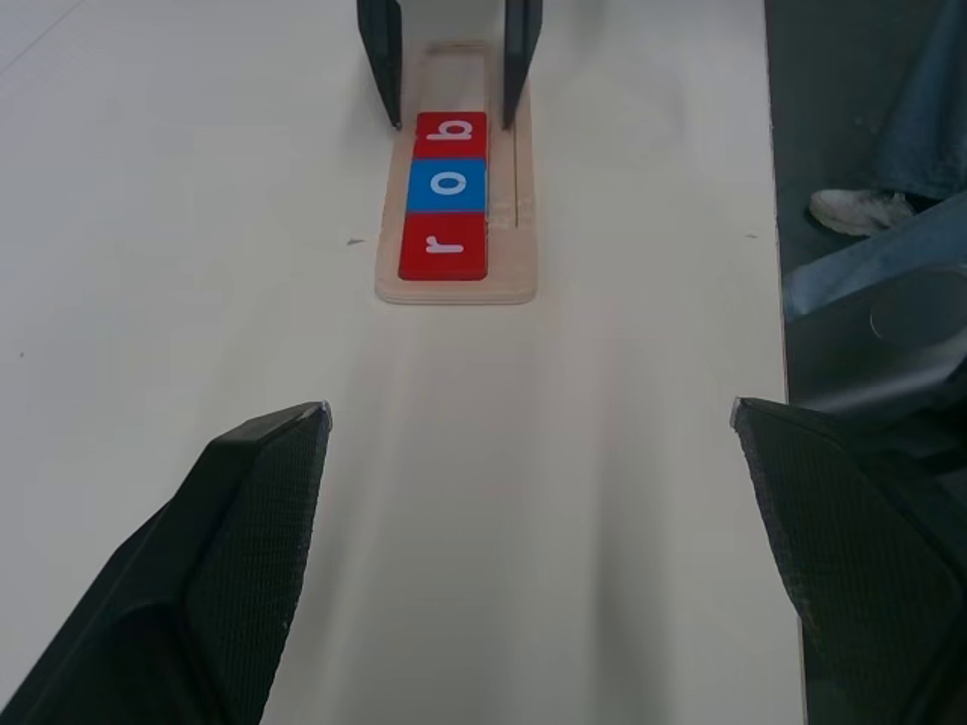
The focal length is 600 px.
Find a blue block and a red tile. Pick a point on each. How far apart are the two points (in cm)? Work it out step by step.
Blue block: pixel (444, 185), depth ≈ 24.8 cm
Red tile: pixel (444, 245), depth ≈ 23.1 cm
Difference in the image plane ≈ 2.9 cm
Depth difference = 24.8 - 23.1 = 1.7 cm
Distance = √(difference in the image plane² + depth difference²) = √(2.9² + 1.7²) = 3.4 cm
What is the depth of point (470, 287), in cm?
22.3
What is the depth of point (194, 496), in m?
0.068
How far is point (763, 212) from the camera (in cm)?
24.4
